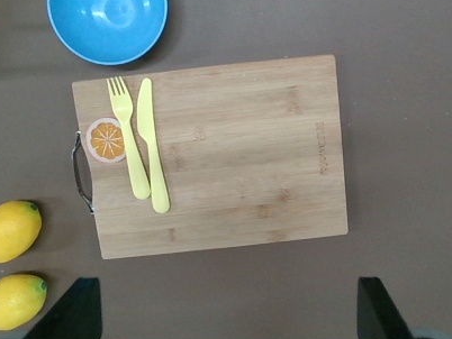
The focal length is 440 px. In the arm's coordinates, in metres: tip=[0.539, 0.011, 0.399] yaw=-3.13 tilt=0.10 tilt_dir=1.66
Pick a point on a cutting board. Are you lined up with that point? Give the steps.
Cutting board: pixel (250, 131)
Spot straight below the gripper: (247, 114)
Gap right in the image ≈ 0.004 m
Gap up in the image ≈ -0.022 m
Image right, in the arm's axes = (cos(yaw), sin(yaw)) = (cos(-3.13), sin(-3.13)) = (-1.000, -0.012)
Image up, in the arm's axes = (-sin(yaw), cos(yaw)) = (0.012, -1.000)
Move = gap right × image right + gap up × image up = 0.004 × (-1.000, -0.012) + (-0.022) × (0.012, -1.000) = (-0.004, 0.022) m
Goal = tip + move = (0.539, 0.011) + (-0.004, 0.022) = (0.535, 0.033) m
Length of the move = √((-0.004)² + 0.022²) = 0.022 m
Lined up (within 0.02 m)? 0.022 ≥ 0.02, so no
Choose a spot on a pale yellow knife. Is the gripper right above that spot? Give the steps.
Pale yellow knife: pixel (145, 103)
Spot straight below the gripper: (247, 114)
Gap right in the image ≈ -0.126 m
Gap up in the image ≈ 0.016 m
Image right, in the arm's axes = (cos(yaw), sin(yaw)) = (cos(-3.13), sin(-3.13)) = (-1.000, -0.012)
Image up, in the arm's axes = (-sin(yaw), cos(yaw)) = (0.012, -1.000)
Move = gap right × image right + gap up × image up = -0.126 × (-1.000, -0.012) + 0.016 × (0.012, -1.000) = (0.126, -0.014) m
Goal = tip + move = (0.539, 0.011) + (0.126, -0.014) = (0.665, -0.003) m
Length of the move = √(0.126² + (-0.014)²) = 0.127 m
Lined up (within 0.02 m)? 0.127 ≥ 0.02, so no
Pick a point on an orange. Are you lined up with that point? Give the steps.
Orange: pixel (105, 140)
Spot straight below the gripper: (247, 114)
Gap right in the image ≈ -0.179 m
Gap up in the image ≈ -0.030 m
Image right, in the arm's axes = (cos(yaw), sin(yaw)) = (cos(-3.13), sin(-3.13)) = (-1.000, -0.012)
Image up, in the arm's axes = (-sin(yaw), cos(yaw)) = (0.012, -1.000)
Move = gap right × image right + gap up × image up = -0.179 × (-1.000, -0.012) + (-0.030) × (0.012, -1.000) = (0.179, 0.032) m
Goal = tip + move = (0.539, 0.011) + (0.179, 0.032) = (0.718, 0.043) m
Length of the move = √(0.179² + 0.032²) = 0.182 m
Lined up (within 0.02 m)? 0.182 ≥ 0.02, so no
